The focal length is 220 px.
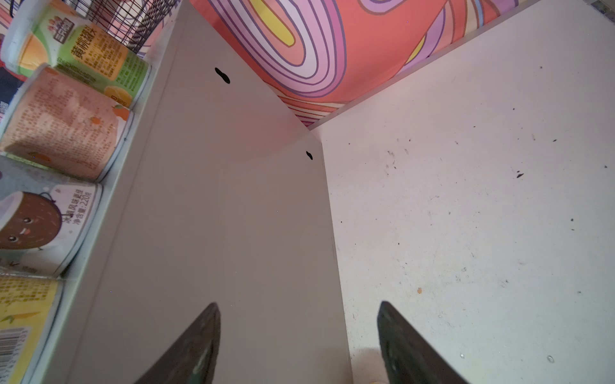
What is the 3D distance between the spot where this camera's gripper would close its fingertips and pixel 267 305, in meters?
0.164

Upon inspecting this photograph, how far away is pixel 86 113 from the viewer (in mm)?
179

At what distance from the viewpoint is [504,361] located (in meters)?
0.243

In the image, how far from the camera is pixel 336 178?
0.470m

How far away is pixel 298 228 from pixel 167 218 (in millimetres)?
195

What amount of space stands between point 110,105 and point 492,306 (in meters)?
0.466

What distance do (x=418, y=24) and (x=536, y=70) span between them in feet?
0.659

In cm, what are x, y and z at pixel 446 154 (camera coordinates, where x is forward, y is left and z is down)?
(35.3, -25.0, -5.7)

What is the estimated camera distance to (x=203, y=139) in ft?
0.773

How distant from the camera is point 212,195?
22.2cm

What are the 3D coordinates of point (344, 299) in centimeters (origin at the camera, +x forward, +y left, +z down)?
(37.3, -8.6, 17.6)

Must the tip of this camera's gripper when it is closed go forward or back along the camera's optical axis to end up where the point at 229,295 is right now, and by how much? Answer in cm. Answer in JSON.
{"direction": "forward", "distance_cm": 11.1}

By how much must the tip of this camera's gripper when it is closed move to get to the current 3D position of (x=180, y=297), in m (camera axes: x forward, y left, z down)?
(0.076, 0.089, 0.028)

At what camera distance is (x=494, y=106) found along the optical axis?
33.5 centimetres

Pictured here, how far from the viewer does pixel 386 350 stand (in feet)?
0.279

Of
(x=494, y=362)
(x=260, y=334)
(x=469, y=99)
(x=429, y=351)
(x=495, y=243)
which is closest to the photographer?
(x=429, y=351)

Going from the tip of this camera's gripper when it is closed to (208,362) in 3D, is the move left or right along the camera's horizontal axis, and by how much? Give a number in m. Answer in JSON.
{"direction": "left", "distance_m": 0.031}

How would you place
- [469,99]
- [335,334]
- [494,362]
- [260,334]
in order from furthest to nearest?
[469,99] → [335,334] → [494,362] → [260,334]

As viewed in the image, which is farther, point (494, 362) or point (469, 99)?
point (469, 99)

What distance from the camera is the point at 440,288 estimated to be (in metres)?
0.299

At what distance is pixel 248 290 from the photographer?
0.224m

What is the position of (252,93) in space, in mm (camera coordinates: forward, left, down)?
(344, 68, -146)

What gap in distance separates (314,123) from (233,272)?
0.470 metres

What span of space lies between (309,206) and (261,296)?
0.182 m

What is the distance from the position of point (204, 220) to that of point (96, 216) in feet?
0.254

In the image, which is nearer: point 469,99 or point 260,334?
point 260,334

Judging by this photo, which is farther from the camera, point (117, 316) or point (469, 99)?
point (469, 99)
